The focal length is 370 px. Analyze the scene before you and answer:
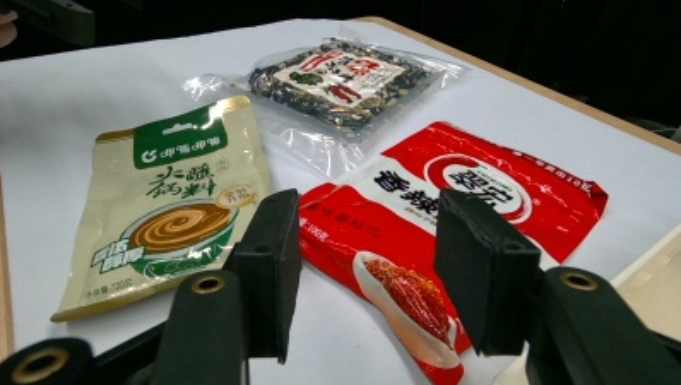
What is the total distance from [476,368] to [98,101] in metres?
0.394

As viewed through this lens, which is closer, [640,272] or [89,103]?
[640,272]

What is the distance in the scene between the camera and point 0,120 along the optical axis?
12.86 inches

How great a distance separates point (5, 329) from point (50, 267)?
38 mm

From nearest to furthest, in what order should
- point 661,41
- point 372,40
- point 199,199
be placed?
point 199,199 → point 372,40 → point 661,41

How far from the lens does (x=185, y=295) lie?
65mm

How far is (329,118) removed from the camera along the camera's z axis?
1.105ft

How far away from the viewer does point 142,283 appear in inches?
7.81

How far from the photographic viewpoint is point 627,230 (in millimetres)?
269

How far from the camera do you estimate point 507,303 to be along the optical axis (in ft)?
0.243

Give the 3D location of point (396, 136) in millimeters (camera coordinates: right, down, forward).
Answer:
(51, -52, 341)

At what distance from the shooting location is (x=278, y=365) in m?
0.181

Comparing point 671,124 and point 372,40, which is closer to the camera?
point 372,40

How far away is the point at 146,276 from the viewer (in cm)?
20.1

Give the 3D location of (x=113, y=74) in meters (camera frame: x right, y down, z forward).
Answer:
(-0.251, -0.131, 0.406)

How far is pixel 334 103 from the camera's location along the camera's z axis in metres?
0.358

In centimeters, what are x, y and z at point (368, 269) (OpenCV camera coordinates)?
(1.5, 4.2, 20.4)

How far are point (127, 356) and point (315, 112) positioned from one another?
30.2cm

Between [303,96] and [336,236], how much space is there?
18.8cm

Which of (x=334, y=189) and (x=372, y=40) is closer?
(x=334, y=189)

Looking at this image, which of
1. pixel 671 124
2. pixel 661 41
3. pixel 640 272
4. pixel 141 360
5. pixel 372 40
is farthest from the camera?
pixel 671 124

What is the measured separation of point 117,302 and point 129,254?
2.8 centimetres

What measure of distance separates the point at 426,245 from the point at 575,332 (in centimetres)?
16.6
